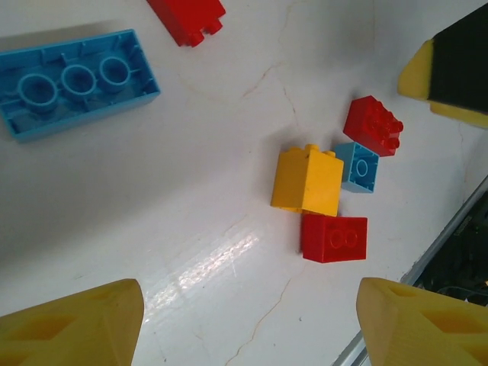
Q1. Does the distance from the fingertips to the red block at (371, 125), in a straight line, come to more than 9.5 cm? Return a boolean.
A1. true

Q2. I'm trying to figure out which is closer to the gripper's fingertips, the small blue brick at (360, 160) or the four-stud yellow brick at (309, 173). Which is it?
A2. the four-stud yellow brick

